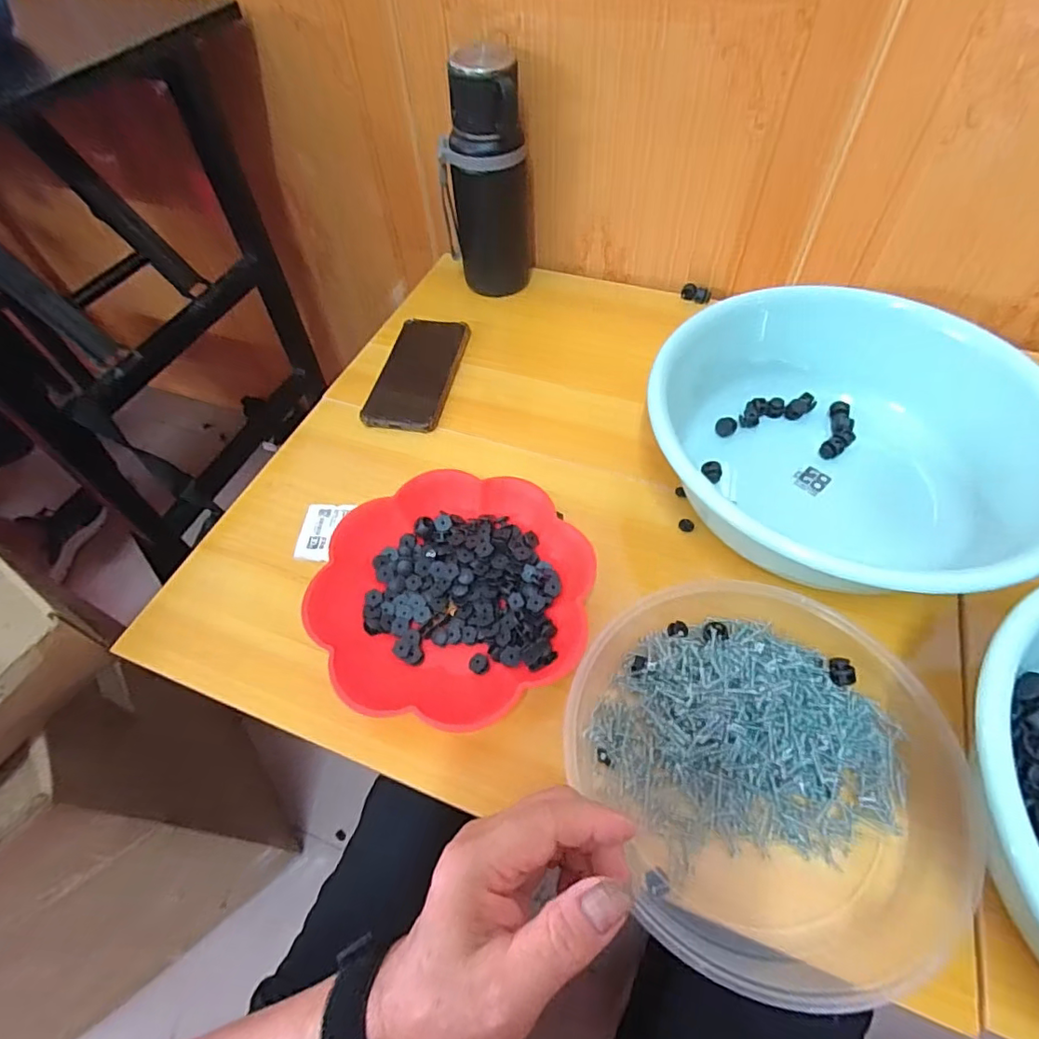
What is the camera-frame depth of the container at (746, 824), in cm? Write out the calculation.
Opposite edges: (771, 585), (771, 1006)
Actual span across the line of sight ≈ 26.3 cm
Span in pixels = 1006 - 585 = 421 px
Focal length ≈ 550 px
Distance from the camera = focal length × actual span / span in pixels = 550 × 26.3 / 421 = 34.4 cm
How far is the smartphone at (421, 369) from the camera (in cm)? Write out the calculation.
Opposite edges: (434, 320), (394, 430)
Actual span across the line of sight ≈ 12.4 cm
Span in pixels = √((434 - 394)² + (430 - 320)²) = 117 px
Distance from the camera = focal length × actual span / span in pixels = 550 × 12.4 / 117 = 58.3 cm
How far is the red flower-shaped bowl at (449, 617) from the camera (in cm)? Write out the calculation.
Opposite edges: (302, 602), (587, 602)
Actual span across the line of sight ≈ 21.7 cm
Span in pixels = 587 - 302 = 285 px
Distance from the camera = focal length × actual span / span in pixels = 550 × 21.7 / 285 = 41.9 cm
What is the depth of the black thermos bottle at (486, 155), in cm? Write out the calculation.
Opposite edges: (476, 43), (492, 296)
Actual span across the line of sight ≈ 27.9 cm
Span in pixels = √((492 - 476)² + (296 - 43)²) = 254 px
Distance from the camera = focal length × actual span / span in pixels = 550 × 27.9 / 254 = 60.4 cm
